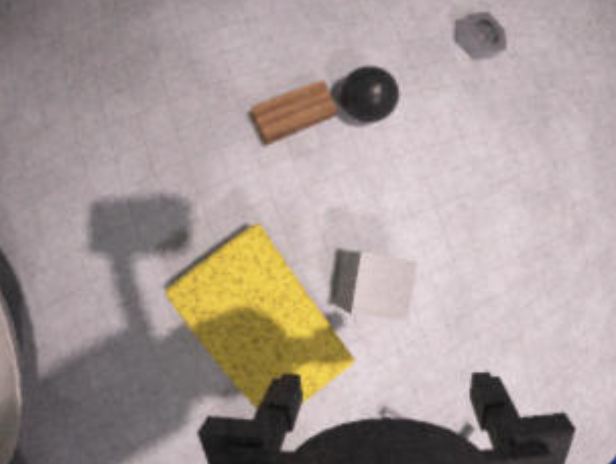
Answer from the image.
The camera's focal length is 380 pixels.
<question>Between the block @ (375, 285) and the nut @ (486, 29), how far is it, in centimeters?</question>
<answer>25cm.</answer>
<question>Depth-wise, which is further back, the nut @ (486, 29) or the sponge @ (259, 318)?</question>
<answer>The nut.</answer>
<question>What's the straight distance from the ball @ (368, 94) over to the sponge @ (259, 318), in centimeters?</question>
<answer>15cm.</answer>
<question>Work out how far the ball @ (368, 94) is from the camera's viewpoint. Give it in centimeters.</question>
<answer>23cm.</answer>
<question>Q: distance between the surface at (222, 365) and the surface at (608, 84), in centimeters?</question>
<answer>49cm.</answer>
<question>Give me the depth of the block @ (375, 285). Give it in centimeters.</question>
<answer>22cm.</answer>
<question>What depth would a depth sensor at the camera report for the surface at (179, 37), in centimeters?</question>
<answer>24cm.</answer>
